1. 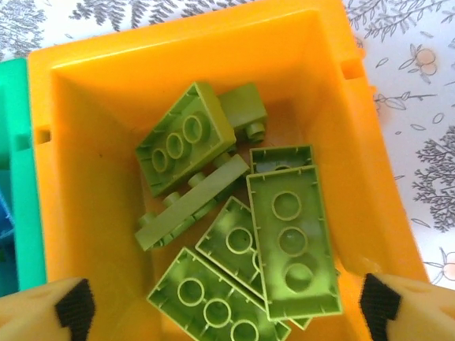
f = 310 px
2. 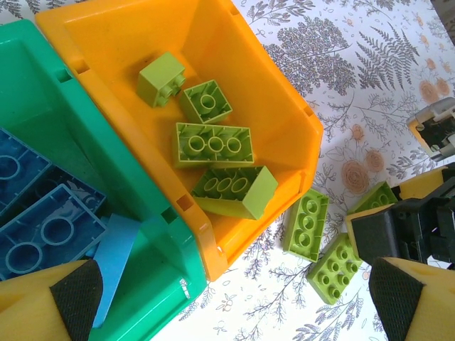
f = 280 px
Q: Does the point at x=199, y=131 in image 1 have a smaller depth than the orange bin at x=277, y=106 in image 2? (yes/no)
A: Yes
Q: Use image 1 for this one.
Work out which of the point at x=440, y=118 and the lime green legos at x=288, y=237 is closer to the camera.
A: The lime green legos at x=288, y=237
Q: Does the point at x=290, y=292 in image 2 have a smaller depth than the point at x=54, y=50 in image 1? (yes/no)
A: No
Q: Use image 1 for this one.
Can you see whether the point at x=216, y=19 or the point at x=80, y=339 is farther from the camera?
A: The point at x=216, y=19
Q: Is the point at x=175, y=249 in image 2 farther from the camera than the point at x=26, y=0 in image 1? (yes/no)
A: No
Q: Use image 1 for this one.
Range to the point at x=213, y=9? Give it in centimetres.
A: 19.9 centimetres
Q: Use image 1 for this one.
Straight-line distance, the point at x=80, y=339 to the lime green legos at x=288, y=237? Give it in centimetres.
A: 8.7 centimetres
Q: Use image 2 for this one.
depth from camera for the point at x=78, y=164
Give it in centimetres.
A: 20.1 centimetres
